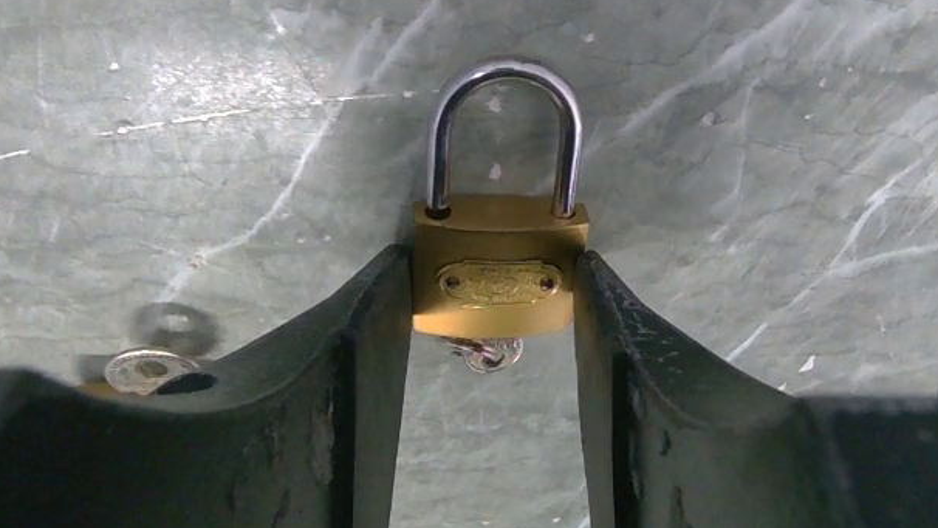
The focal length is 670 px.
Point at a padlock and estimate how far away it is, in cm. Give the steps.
Position in the image: (496, 242)
Edges: (427, 198), (575, 198)
Apparent span = 575 - 427 = 148 px
Real span ≈ 3.1 cm
Distance from the camera = focal length * real span / apparent span = 670 * 3.1 / 148 = 14.0 cm
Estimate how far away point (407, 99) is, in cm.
13.1
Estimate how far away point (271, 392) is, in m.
0.073
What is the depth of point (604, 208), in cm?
15.0
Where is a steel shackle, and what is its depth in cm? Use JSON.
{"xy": [500, 68], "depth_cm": 12.9}
